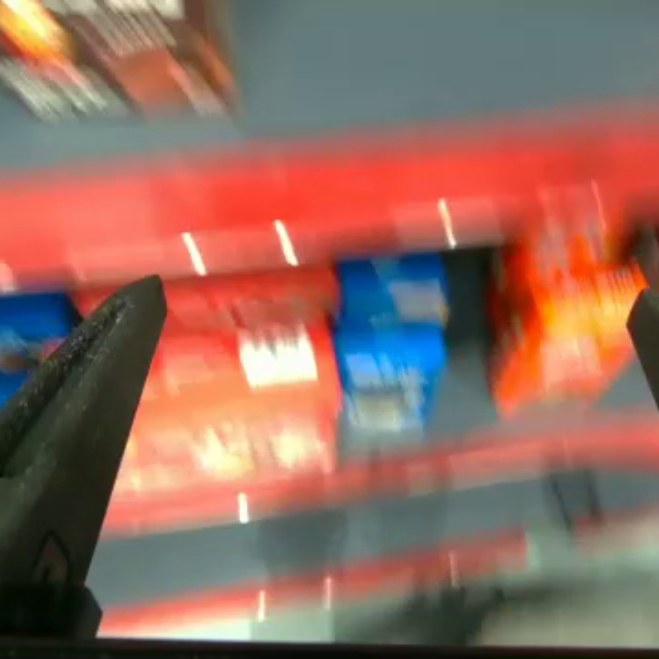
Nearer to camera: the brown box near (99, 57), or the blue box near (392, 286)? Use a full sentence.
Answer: Comparing the brown box near (99, 57) with the blue box near (392, 286), the nearer to the camera is the brown box.
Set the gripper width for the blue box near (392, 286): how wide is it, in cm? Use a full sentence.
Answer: The span of the blue box near (392, 286) from edge to edge is 6.3 cm.
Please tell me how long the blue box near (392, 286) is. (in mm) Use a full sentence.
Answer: The maximum extent of the blue box near (392, 286) is roughly 95 mm.
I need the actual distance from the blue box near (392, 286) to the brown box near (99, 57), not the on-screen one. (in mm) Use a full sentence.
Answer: The segment joining the blue box near (392, 286) and the brown box near (99, 57) has a length of 362 mm.
